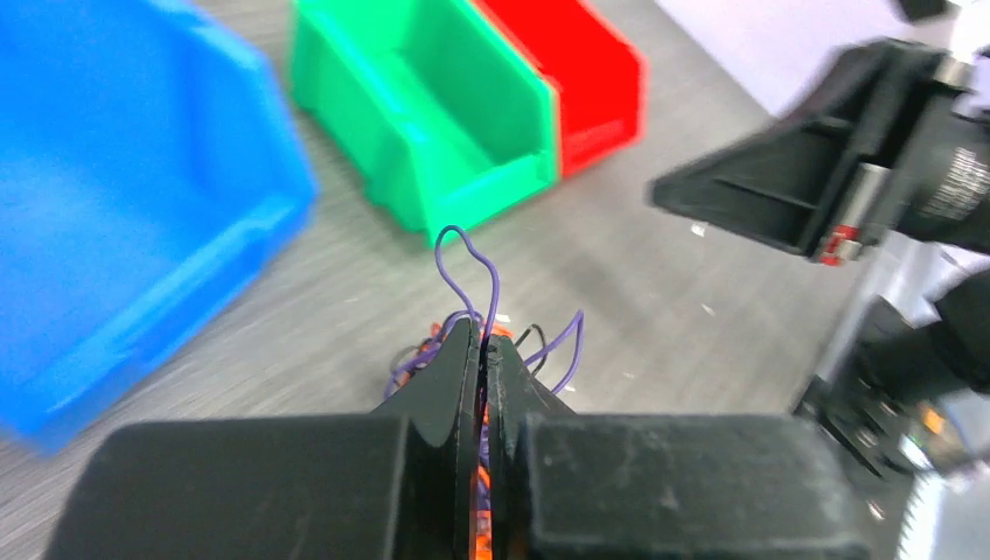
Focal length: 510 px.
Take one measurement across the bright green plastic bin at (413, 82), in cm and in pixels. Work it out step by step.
True span ≈ 13.3 cm
Edge pixels: (345, 151), (500, 37)
Span in the image = √((500 − 345)² + (151 − 37)²) = 192 px
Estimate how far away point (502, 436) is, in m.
0.072
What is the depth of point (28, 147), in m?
0.263
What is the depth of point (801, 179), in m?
0.245
